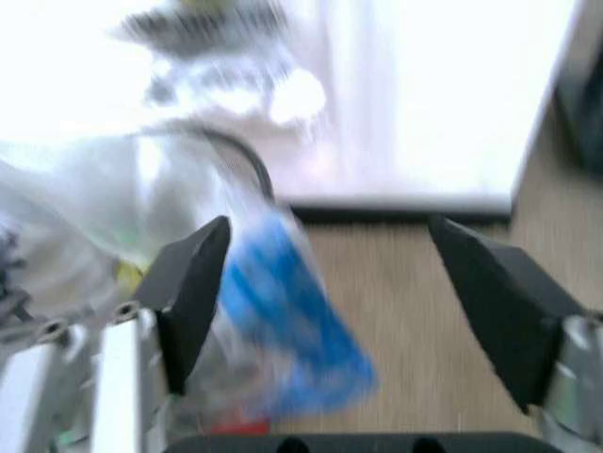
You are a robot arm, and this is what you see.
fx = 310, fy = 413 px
How far away from the viewer does pixel [516, 210] sit?
A) 117.1 centimeters B) 232.9 centimeters C) 58.9 centimeters
Answer: C) 58.9 centimeters
Distance from pixel [556, 175] to pixel [534, 89]?
A) 5.9 centimeters B) 22.0 centimeters C) 42.3 centimeters D) 11.4 centimeters
Answer: B) 22.0 centimeters
Is pixel [377, 39] less than 100 centimeters away from where the picture was taken?
A) No B) Yes
Answer: B) Yes
